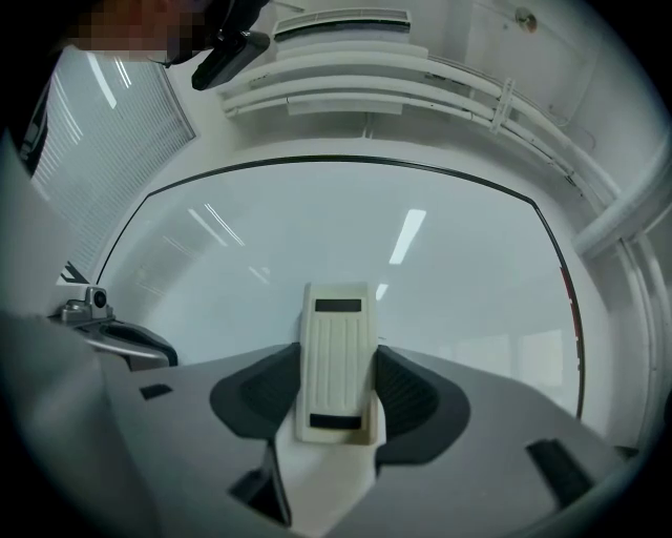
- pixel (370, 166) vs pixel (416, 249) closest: Pixel (416, 249)
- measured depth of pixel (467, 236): 0.161 m
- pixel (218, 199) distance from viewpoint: 0.236 m
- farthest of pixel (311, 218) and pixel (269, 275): Pixel (311, 218)
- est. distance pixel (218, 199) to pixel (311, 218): 0.201 m
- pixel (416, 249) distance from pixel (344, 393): 0.146 m
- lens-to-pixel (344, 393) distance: 0.080 m
